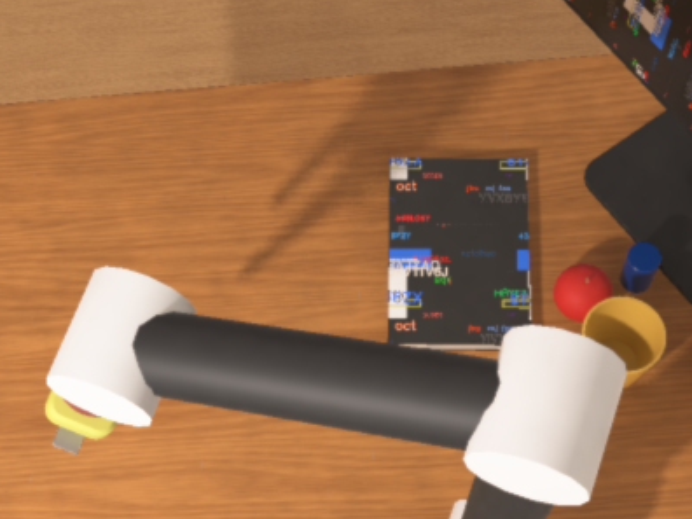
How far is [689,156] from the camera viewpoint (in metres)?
1.686

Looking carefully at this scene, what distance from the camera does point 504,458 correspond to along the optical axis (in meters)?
0.903

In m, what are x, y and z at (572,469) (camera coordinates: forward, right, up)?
(0.895, 0.138, -0.128)

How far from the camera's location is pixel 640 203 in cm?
166.3

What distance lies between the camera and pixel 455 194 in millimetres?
1664

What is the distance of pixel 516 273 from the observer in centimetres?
162.4

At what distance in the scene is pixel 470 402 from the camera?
3.049ft

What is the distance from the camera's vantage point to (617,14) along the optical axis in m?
1.566

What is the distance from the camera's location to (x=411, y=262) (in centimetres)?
163.2

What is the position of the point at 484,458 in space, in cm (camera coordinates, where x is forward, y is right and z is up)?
(91.7, 8.7, -12.5)

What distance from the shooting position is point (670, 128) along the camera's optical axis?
1701mm
